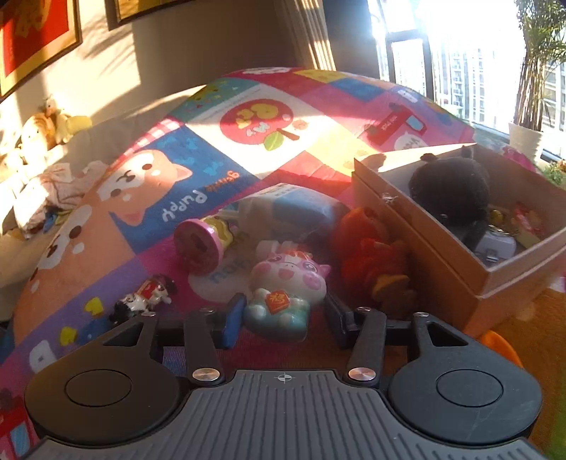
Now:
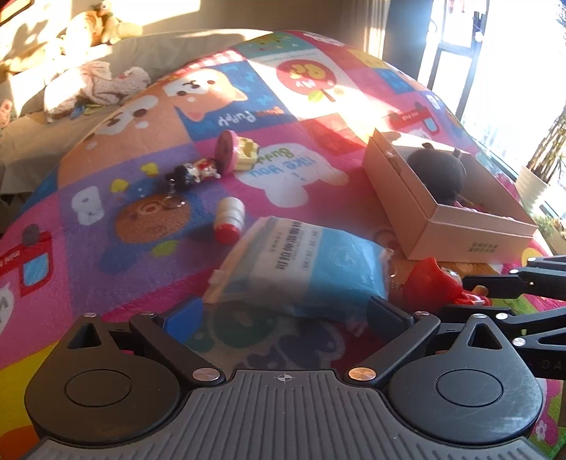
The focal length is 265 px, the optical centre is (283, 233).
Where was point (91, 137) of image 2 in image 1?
[35, 274]
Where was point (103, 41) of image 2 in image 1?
[57, 142]
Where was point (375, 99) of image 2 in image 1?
[344, 119]
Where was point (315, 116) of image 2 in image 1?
[279, 166]
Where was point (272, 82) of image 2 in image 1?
[218, 142]
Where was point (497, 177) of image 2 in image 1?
[508, 155]
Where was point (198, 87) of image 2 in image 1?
[133, 178]
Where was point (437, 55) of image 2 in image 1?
[388, 47]
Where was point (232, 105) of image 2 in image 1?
[175, 188]
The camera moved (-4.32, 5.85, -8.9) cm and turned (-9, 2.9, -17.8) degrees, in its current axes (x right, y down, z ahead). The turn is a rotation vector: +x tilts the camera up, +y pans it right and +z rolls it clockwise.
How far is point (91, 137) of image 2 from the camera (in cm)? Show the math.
In image 1: (35, 274)
Lens distortion: too large to triangulate
Depth ≈ 29.1 cm
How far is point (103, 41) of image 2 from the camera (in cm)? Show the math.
In image 1: (57, 142)
Lens distortion: too large to triangulate
Depth ≈ 79.7 cm
